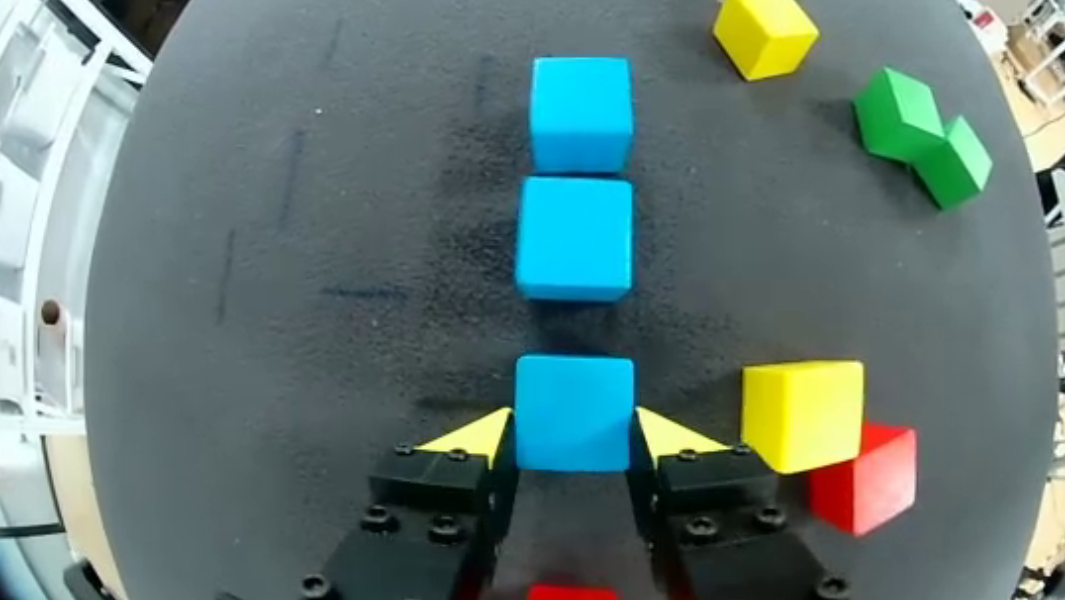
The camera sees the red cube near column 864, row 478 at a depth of 4 inches.
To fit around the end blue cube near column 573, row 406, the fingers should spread 1 inch.
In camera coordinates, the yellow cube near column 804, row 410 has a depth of 4 inches.
